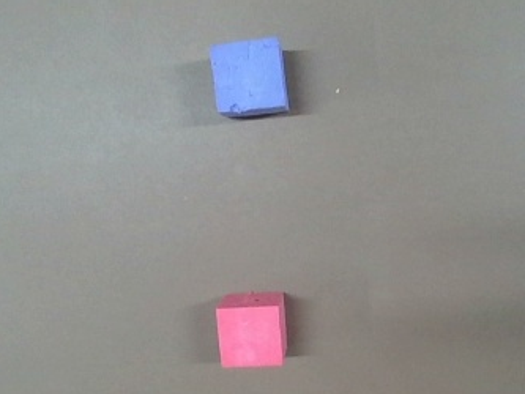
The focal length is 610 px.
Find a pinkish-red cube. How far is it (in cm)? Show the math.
Position in the image: (253, 331)
Endpoints: (216, 332), (285, 328)
Span in pixels = √((285 - 216)² + (332 - 328)²) = 69 px
Physical span ≈ 6.5 cm
Depth = focal length · physical span / span in pixels = 610 · 6.5 / 69 = 57.5 cm
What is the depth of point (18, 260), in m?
0.628
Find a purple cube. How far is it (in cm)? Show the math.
Position in the image: (248, 76)
Endpoints: (245, 39), (253, 118)
Span in pixels = √((253 - 245)² + (118 - 39)²) = 79 px
Physical span ≈ 6.6 cm
Depth = focal length · physical span / span in pixels = 610 · 6.6 / 79 = 51.0 cm
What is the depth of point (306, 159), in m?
0.600
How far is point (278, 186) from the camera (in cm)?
60.6
